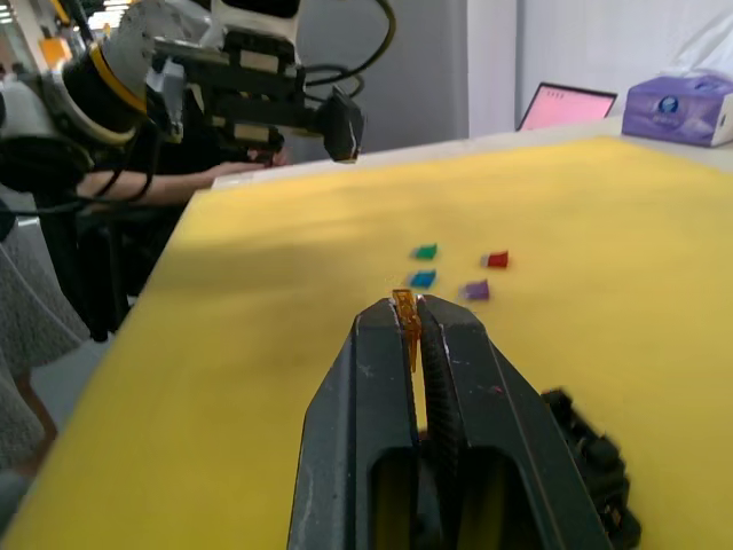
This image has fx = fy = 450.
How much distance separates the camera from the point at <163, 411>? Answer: 21.2 cm
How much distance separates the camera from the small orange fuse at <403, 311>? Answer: 9.2 cm
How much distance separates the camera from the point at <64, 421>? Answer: 21.6 cm
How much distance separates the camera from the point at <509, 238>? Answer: 32.9 cm
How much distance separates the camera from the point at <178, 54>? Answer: 20.7 cm
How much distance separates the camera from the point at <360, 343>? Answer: 7.5 cm
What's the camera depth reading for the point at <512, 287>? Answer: 27.4 cm
